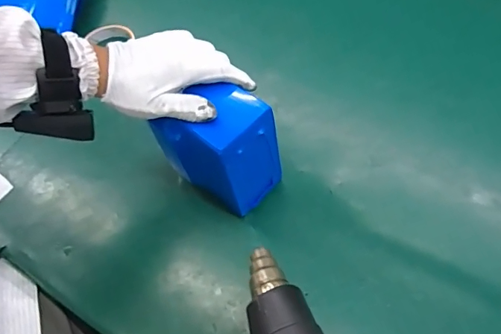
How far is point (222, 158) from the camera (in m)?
0.429
